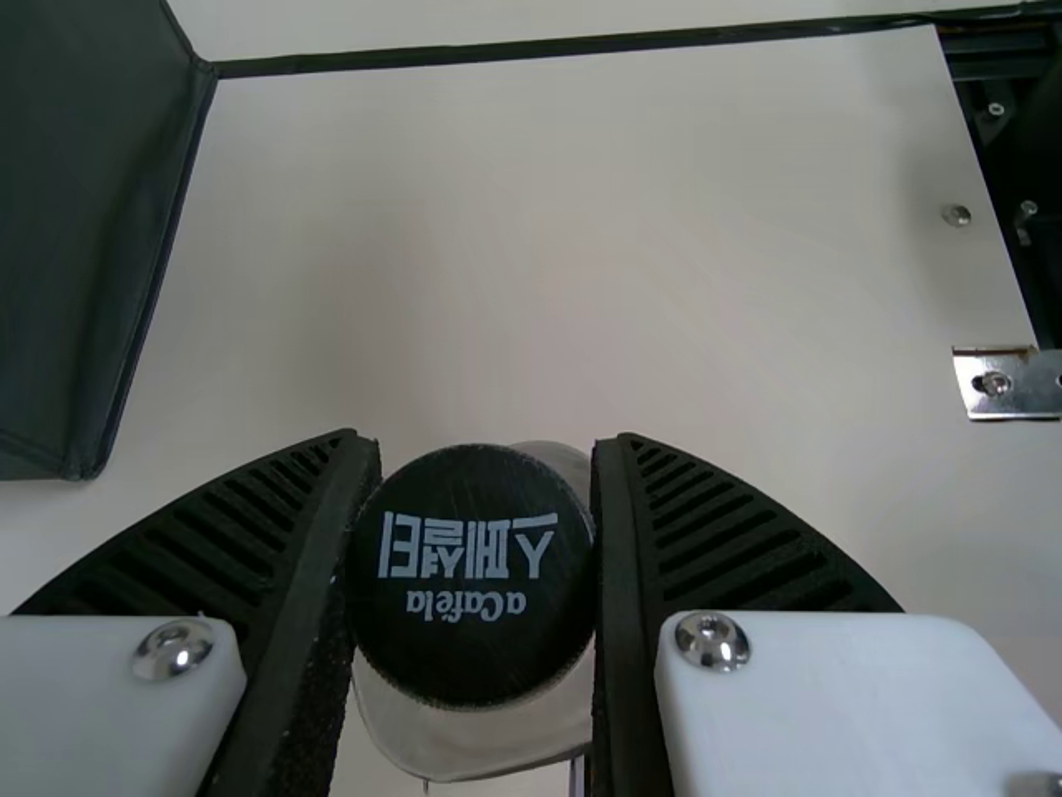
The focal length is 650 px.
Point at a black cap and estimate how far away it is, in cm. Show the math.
Position in the image: (470, 555)
Endpoints: (471, 445), (471, 706)
Span in pixels = 706 - 445 = 261 px
Actual span ~ 3.8 cm
Distance from the camera = focal length * actual span / span in pixels = 650 * 3.8 / 261 = 9.5 cm
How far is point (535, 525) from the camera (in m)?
0.097
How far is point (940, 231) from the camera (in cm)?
33.3
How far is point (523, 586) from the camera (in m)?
0.093
